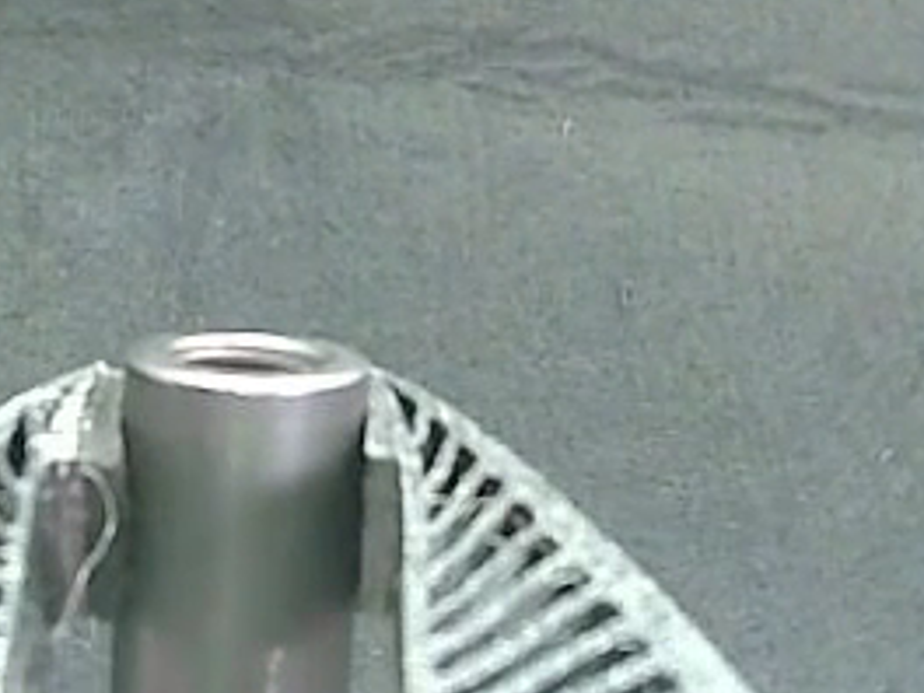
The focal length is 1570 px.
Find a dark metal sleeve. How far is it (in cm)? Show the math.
Position in the image: (243, 428)
Endpoints: (122, 591), (356, 601)
Size in pixels = √((356 - 122)² + (601 - 591)²) = 234 px
Real size ≈ 1.9 cm
Distance = focal length × real size / size in pixels = 1570 × 1.9 / 234 = 12.7 cm
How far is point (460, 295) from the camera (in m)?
0.313
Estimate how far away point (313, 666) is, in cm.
12.5
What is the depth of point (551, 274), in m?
0.322
